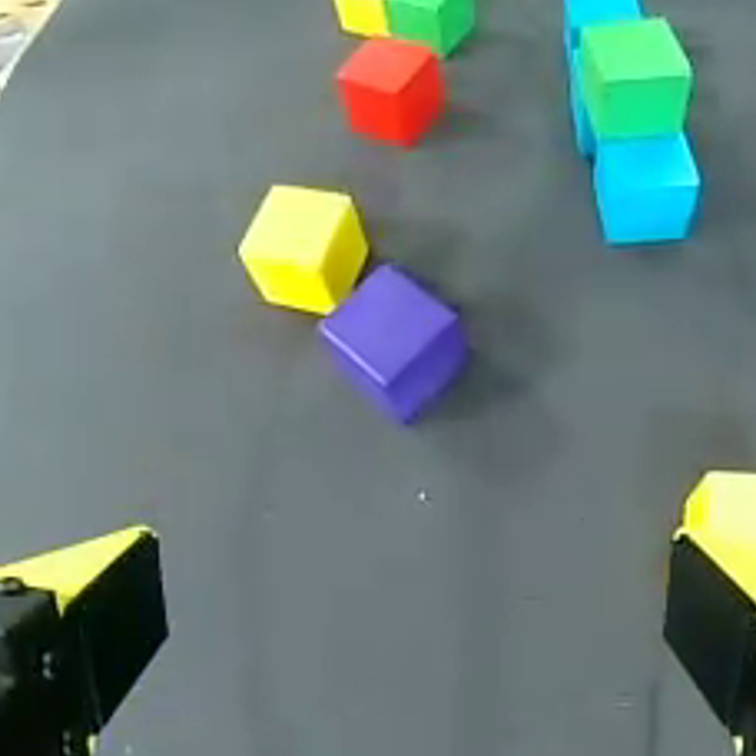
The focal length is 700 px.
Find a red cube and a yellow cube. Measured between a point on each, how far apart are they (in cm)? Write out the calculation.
Red cube: at (392, 87), depth ≈ 25.6 cm
Yellow cube: at (303, 250), depth ≈ 21.7 cm
Gap in the image plane ≈ 6.9 cm
Depth gap = 25.6 − 21.7 = 3.9 cm
Total distance = √(gap in the image plane² + depth gap²) = √(6.9² + 3.9²) = 7.9 cm
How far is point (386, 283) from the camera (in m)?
0.207
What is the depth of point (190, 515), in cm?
20.7
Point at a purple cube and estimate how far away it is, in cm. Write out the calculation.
Position in the image: (392, 333)
Edge pixels: (355, 382), (437, 300)
Size in the image = √((437 − 355)² + (382 − 300)²) = 116 px
True size ≈ 3.3 cm
Depth = focal length × true size ÷ size in the image = 700 × 3.3 ÷ 116 = 19.9 cm
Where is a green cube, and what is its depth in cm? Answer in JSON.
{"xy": [634, 71], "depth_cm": 20.4}
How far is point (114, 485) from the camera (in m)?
0.214
